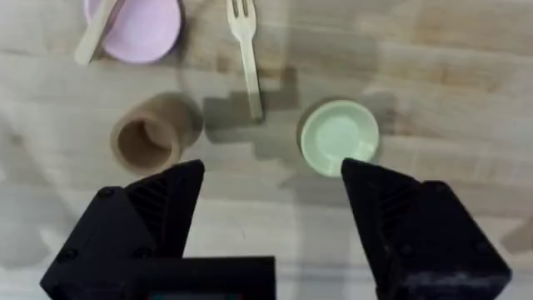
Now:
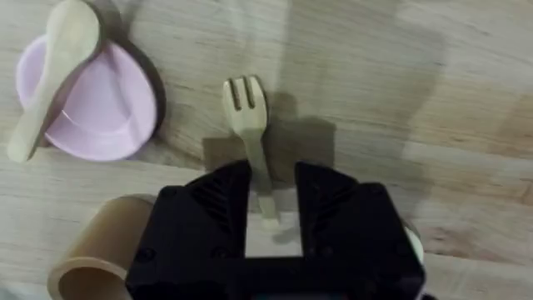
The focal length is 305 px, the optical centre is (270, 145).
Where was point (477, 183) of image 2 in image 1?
[409, 69]
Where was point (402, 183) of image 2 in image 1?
[356, 73]
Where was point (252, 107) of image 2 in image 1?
[246, 14]
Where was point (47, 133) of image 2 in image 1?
[103, 41]
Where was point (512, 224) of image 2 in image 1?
[440, 103]
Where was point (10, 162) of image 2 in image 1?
[71, 73]
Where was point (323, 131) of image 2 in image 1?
[296, 33]
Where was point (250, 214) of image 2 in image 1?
[249, 106]
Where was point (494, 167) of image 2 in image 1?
[418, 56]
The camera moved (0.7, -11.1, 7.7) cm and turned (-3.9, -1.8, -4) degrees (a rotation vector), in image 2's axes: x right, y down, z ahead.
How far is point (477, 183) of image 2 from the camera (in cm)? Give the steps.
Same point in image 1: (409, 69)
Lens distortion: small
Corrected for the turn = (409, 69) rotated by (3.9, 1.8, 4) degrees = (429, 56)
Shift in y = 56 - 183 = -127 px
Pixels from centre = 56 - 145 = -89 px
Depth = (focal length * move down - pixels from centre * move ahead) / shift = (305 * (-11.1) - (-89) * 7.7) / (-127) = (-3385.5 - (-685.3)) / (-127) = -2700.2 / (-127) = 21.3 cm
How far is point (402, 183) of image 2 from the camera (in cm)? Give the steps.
Same point in image 1: (356, 73)
Lens distortion: small
Corrected for the turn = (356, 73) rotated by (3.9, 1.8, 4) degrees = (374, 57)
Shift in y = 57 - 183 = -126 px
Pixels from centre = 57 - 145 = -88 px
Depth = (focal length * move down - pixels from centre * move ahead) / shift = (305 * (-11.1) - (-88) * 7.7) / (-126) = (-3385.5 - (-677.6)) / (-126) = -2707.9 / (-126) = 21.5 cm
